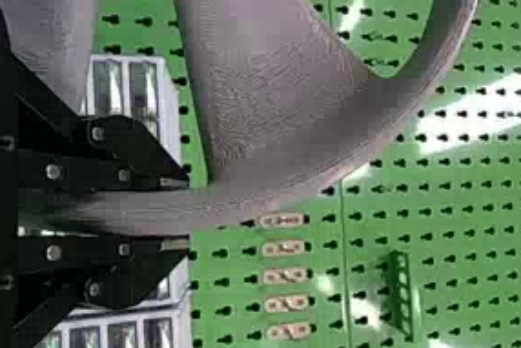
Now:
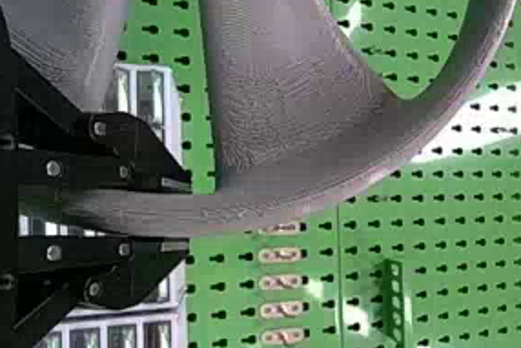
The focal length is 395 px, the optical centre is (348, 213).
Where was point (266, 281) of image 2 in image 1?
[270, 275]
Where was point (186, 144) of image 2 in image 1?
[184, 139]
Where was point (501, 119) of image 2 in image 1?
[508, 103]
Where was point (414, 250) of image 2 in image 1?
[421, 241]
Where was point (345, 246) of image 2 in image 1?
[350, 239]
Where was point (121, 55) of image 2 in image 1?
[115, 49]
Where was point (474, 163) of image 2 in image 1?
[481, 149]
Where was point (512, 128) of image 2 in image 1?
[520, 112]
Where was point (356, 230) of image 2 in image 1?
[361, 221]
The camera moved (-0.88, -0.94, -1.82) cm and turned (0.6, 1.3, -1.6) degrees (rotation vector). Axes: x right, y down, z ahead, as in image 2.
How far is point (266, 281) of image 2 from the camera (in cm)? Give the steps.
Same point in image 1: (270, 275)
Lens distortion: small
Corrected for the turn = (270, 275) rotated by (-0.6, -1.3, 1.6) degrees = (259, 277)
Disparity in x = 259 - 266 = -7 px, too small to triangulate
Depth ≈ 70.4 cm
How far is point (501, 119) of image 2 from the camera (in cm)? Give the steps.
Same point in image 1: (508, 103)
Lens distortion: small
Corrected for the turn = (508, 103) rotated by (-0.6, -1.3, 1.6) degrees = (500, 113)
Disparity in y = 113 - 119 = -6 px, too small to triangulate
Depth ≈ 87.0 cm
